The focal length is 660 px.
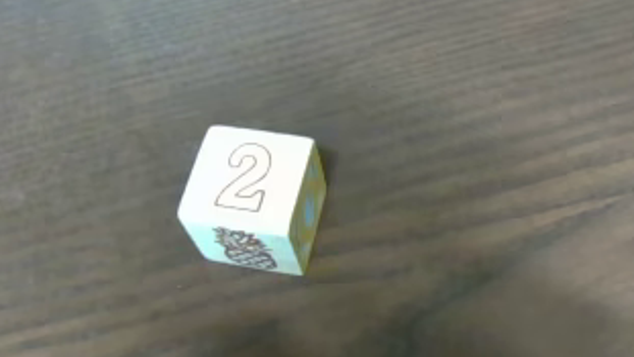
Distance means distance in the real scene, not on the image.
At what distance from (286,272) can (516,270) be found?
6.6 centimetres

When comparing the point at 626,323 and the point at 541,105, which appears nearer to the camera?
the point at 626,323

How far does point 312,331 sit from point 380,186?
0.049 meters

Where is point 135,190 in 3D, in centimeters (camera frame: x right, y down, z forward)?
(-5.7, 0.4, 21.5)

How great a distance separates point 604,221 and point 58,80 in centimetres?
18.9

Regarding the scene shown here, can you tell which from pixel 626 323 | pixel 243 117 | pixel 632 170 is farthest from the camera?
pixel 243 117

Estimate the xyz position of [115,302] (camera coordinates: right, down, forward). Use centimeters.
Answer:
(-5.8, 3.6, 19.8)

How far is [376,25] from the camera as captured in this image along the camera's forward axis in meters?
0.236

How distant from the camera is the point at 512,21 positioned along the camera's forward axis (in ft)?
0.753

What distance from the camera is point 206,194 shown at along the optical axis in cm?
17.7

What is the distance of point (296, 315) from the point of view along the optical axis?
188mm

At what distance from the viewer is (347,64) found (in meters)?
0.229

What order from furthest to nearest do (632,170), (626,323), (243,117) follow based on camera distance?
(243,117) → (632,170) → (626,323)

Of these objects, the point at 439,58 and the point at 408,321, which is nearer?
the point at 408,321

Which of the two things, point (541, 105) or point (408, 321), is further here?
point (541, 105)

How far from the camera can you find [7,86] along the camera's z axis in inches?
9.60

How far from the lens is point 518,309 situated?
0.180 metres

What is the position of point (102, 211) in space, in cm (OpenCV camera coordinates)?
(-6.6, 1.0, 21.3)

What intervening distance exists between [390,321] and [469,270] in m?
0.027

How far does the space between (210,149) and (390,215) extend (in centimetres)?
5.7

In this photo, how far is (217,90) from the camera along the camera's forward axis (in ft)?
0.757

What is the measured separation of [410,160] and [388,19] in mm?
59

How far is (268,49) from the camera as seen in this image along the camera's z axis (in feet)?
0.778
